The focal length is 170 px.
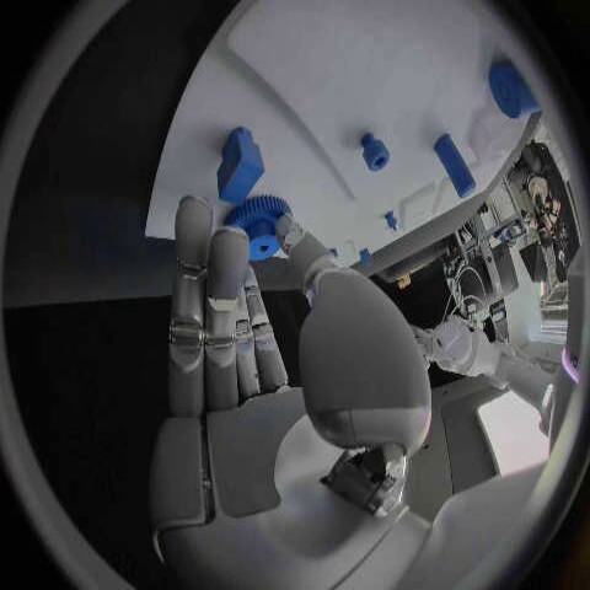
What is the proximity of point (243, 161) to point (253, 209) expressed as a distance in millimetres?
57

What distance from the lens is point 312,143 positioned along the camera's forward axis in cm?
8.3

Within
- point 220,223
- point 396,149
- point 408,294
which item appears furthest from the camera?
point 408,294

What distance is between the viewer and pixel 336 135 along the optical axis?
70mm

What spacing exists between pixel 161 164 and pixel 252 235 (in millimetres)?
75

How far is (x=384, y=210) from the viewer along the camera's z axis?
0.180 metres

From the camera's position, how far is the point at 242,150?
57 mm

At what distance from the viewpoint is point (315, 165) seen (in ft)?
0.325

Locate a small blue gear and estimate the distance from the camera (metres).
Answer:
(256, 229), 0.122 metres

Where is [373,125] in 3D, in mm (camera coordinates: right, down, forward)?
(45, -74, 66)

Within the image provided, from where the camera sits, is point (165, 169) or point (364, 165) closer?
point (165, 169)

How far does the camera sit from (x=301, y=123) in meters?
0.069

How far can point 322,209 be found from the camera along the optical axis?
0.149 metres

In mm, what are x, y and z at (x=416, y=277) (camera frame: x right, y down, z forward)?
(2097, -235, 2292)

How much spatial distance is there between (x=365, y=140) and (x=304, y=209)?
3.04 inches

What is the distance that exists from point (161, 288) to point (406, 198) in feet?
1.075

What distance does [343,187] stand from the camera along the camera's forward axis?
0.127 meters

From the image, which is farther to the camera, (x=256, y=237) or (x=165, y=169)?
(x=256, y=237)
